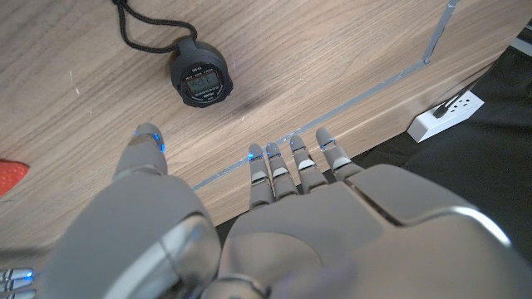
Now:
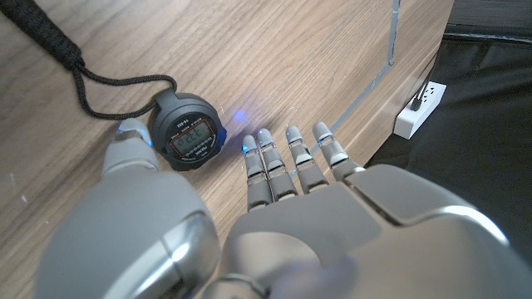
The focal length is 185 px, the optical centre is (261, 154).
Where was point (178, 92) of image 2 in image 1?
[198, 40]
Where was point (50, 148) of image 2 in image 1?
[96, 60]
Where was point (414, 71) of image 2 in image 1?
[457, 75]
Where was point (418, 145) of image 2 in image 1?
[422, 152]
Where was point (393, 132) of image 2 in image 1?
[406, 130]
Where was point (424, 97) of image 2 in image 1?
[453, 107]
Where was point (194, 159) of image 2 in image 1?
[202, 100]
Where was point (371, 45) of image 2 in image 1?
[408, 37]
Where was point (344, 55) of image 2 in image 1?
[372, 41]
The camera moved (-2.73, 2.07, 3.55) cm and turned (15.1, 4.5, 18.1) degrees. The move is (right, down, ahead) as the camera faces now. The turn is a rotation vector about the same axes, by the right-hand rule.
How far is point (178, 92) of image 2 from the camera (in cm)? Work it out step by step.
In image 1: (198, 40)
Lens distortion: small, but non-square pixels can throw off triangulation
Estimated depth ≈ 15.3 cm
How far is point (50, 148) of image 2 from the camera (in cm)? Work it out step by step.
In image 1: (96, 60)
Lens distortion: small, but non-square pixels can throw off triangulation
Estimated depth ≈ 12.3 cm
